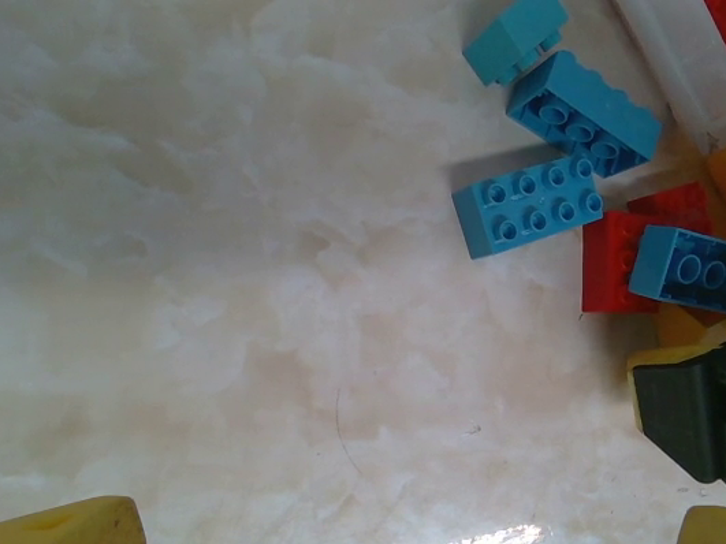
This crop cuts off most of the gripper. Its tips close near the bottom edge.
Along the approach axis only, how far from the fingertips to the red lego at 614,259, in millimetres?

177 mm.

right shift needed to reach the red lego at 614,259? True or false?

True.

